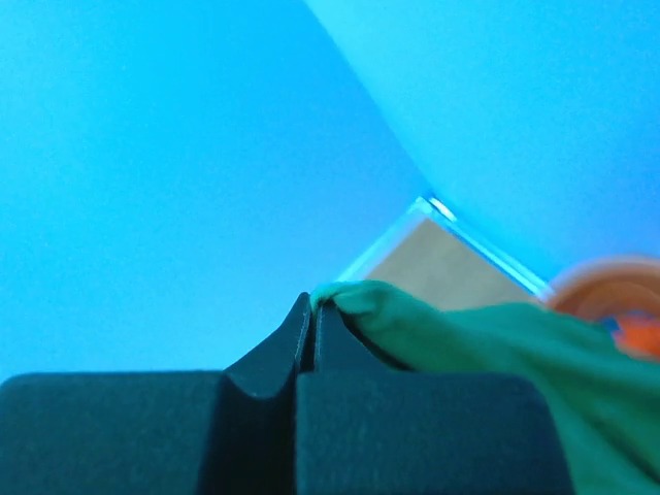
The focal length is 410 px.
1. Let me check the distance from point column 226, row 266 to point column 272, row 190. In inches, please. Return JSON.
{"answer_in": 6}
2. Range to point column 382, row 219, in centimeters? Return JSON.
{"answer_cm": 73}
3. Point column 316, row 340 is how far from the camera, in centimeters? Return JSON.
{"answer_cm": 10}
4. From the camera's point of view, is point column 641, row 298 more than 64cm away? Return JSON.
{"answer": false}
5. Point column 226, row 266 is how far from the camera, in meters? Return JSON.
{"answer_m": 0.64}
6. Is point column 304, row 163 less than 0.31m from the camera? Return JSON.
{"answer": false}
